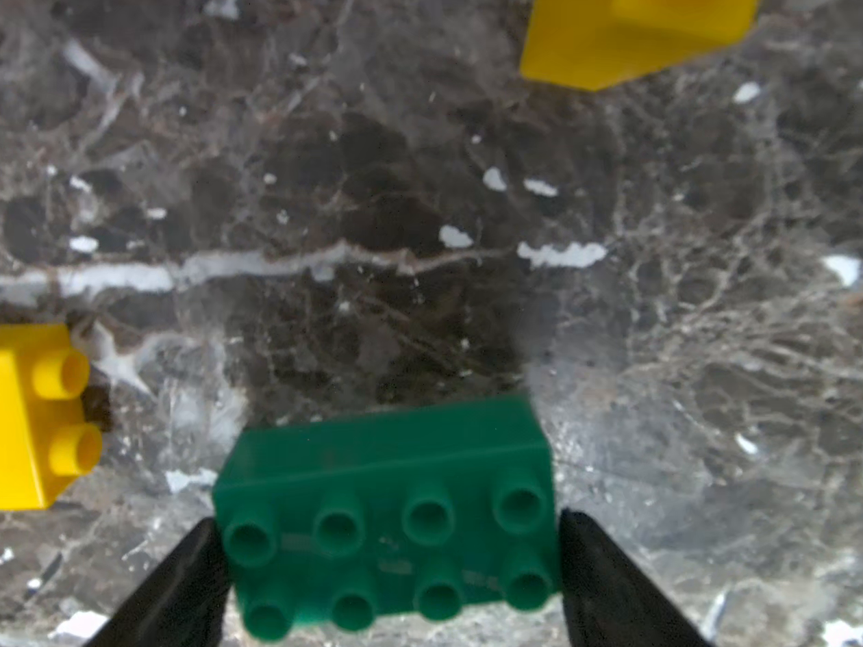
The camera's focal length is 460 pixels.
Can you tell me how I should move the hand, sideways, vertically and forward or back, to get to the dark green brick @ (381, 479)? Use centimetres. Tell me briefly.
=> 0.1 cm to the left, 1.9 cm up and 0.3 cm back.
